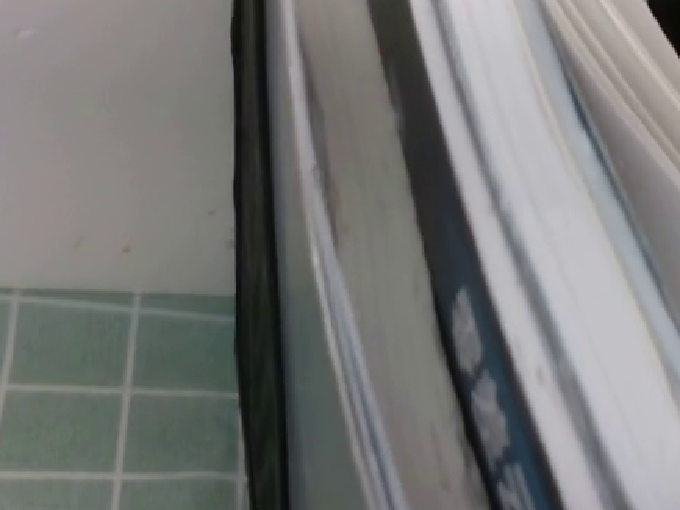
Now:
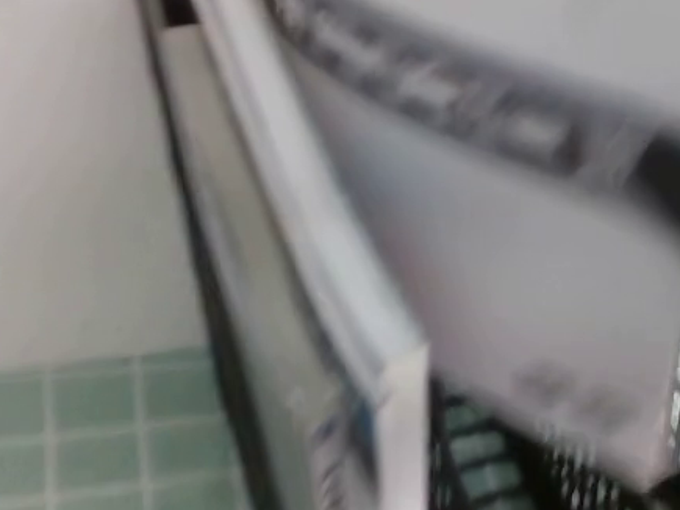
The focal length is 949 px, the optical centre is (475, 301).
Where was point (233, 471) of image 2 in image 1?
[238, 475]
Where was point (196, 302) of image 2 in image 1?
[229, 240]
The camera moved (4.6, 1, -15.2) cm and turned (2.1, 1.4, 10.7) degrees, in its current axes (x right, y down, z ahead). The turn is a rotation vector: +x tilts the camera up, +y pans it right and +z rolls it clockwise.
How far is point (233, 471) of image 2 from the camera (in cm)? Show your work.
Same point in image 1: (238, 475)
Lens distortion: small
With the camera's turn undone = (238, 475) rotated by (-2.1, -1.4, -10.7) degrees = (252, 556)
Disparity in y = 556 - 471 = 85 px
Pixels from centre = 556 - 301 = 255 px
Depth = (focal length · move down - pixels from centre · move ahead) / disparity = (949 · 1 - 255 · (-15.2)) / 85 = (949 - (-3876)) / 85 = 4825 / 85 = 56.8 cm
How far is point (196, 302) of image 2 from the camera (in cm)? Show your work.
Same point in image 1: (229, 240)
Lens distortion: small
With the camera's turn undone = (229, 240) rotated by (-2.1, -1.4, -10.7) degrees = (201, 324)
Disparity in y = 324 - 302 = 22 px
Pixels from centre = 324 - 301 = 23 px
Depth = (focal length · move down - pixels from centre · move ahead) / disparity = (949 · 1 - 23 · (-15.2)) / 22 = (949 - (-349.6)) / 22 = 1298.6 / 22 = 59.0 cm
